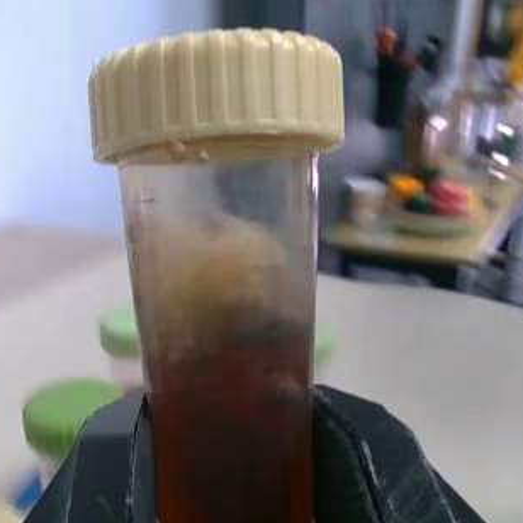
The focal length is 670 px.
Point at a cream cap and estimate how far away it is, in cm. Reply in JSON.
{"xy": [174, 90], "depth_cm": 7.4}
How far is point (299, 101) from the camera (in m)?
0.08
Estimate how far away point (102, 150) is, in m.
0.08
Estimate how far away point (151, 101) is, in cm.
7.5
